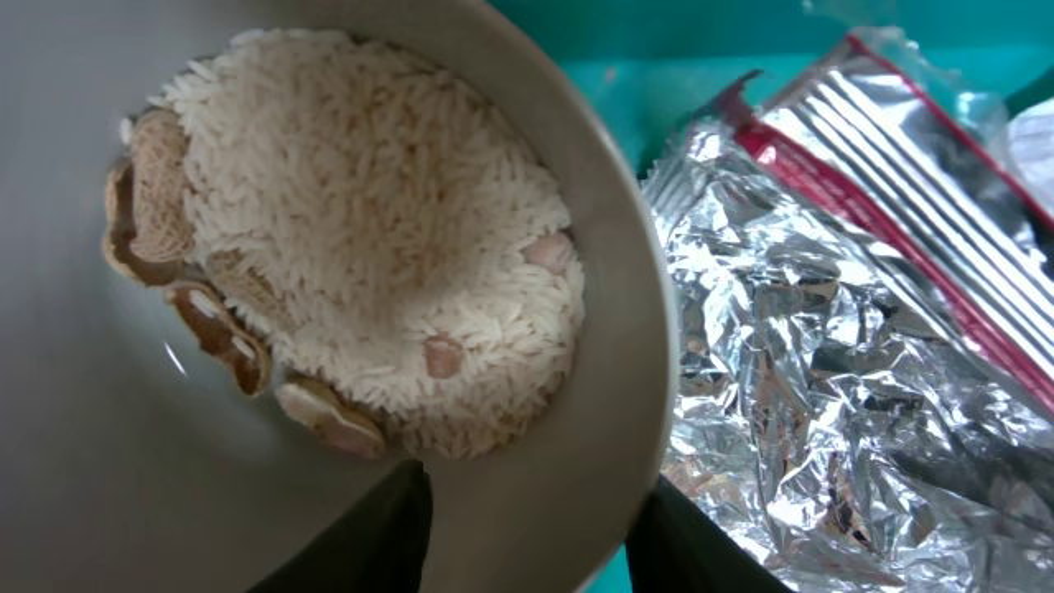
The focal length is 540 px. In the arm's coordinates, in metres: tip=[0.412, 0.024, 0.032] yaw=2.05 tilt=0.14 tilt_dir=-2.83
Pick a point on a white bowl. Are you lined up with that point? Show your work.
White bowl: pixel (170, 488)
Where the gripper would land: (522, 452)
Error right in the picture: about -0.070 m
Error up in the picture: about -0.007 m
Picture right, in the arm's axes = (cos(yaw), sin(yaw)) = (cos(2.05), sin(2.05)) = (-0.461, 0.887)
Picture up, in the arm's axes = (-sin(yaw), cos(yaw)) = (-0.887, -0.461)
Move = error right * picture right + error up * picture up = -0.070 * (-0.461, 0.887) + (-0.007) * (-0.887, -0.461) = (0.038, -0.059) m
Goal = tip + move = (0.412, 0.024) + (0.038, -0.059) = (0.450, -0.035) m
Distance to move = sqrt(0.038^2 + (-0.059)^2) = 0.070 m
Lined up (within 0.02 m)? 0.070 >= 0.02, so no
